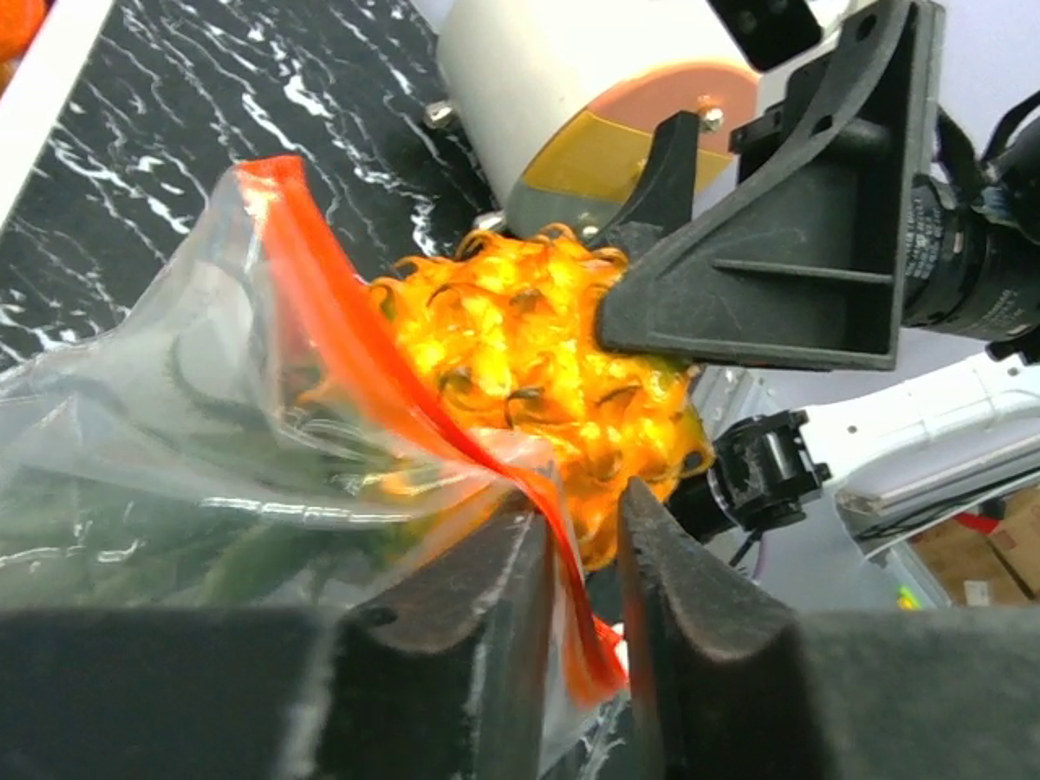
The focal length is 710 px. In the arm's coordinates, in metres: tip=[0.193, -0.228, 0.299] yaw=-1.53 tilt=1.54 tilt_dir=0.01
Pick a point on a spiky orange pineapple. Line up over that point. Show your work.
Spiky orange pineapple: pixel (488, 312)
Spot straight below the gripper: (165, 717)
Gap right in the picture ≈ -0.021 m (as if seen from straight overhead; perspective puts the point's pixel right of the landing spot)
Gap up in the picture ≈ 0.046 m
Picture right, in the arm's axes = (cos(yaw), sin(yaw)) = (cos(-1.53), sin(-1.53)) = (0.041, -0.999)
Picture up, in the arm's axes = (-sin(yaw), cos(yaw)) = (0.999, 0.041)
Move = gap right * picture right + gap up * picture up = -0.021 * (0.041, -0.999) + 0.046 * (0.999, 0.041) = (0.045, 0.023) m
Goal = tip + move = (0.193, -0.228) + (0.045, 0.023) = (0.238, -0.205) m
Distance to move = sqrt(0.045^2 + 0.023^2) = 0.051 m
Lined up before the move (within 0.02 m)? 0.051 >= 0.02, so no
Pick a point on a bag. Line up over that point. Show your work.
Bag: pixel (311, 483)
Spot straight below the gripper: (165, 717)
Gap right in the picture ≈ -0.047 m (as if seen from straight overhead; perspective puts the point's pixel right of the landing spot)
Gap up in the picture ≈ -0.006 m (as if seen from straight overhead; perspective puts the point's pixel above the landing spot)
Picture right, in the arm's axes = (cos(yaw), sin(yaw)) = (cos(-1.53), sin(-1.53)) = (0.041, -0.999)
Picture up, in the arm's axes = (-sin(yaw), cos(yaw)) = (0.999, 0.041)
Move = gap right * picture right + gap up * picture up = -0.047 * (0.041, -0.999) + (-0.006) * (0.999, 0.041) = (-0.008, 0.047) m
Goal = tip + move = (0.193, -0.228) + (-0.008, 0.047) = (0.185, -0.181) m
Distance to move = sqrt((-0.008)^2 + 0.047^2) = 0.048 m
Lined up before the move (within 0.02 m)? 0.048 >= 0.02, so no
